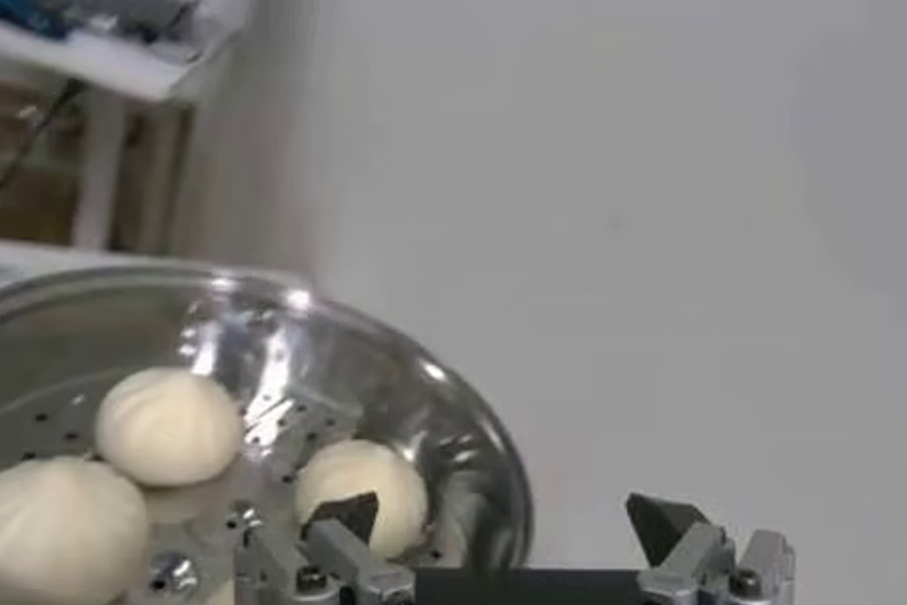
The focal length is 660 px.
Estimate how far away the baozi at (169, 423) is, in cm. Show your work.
Physical span ≈ 6.8 cm
Endpoints: (169, 368), (169, 486)
Span in pixels = 486 - 368 = 118 px
Distance from the camera = focal length · physical span / span in pixels = 660 · 6.8 / 118 = 38.0 cm
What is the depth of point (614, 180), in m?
0.537
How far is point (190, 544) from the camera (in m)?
0.352
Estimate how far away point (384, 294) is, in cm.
86.6
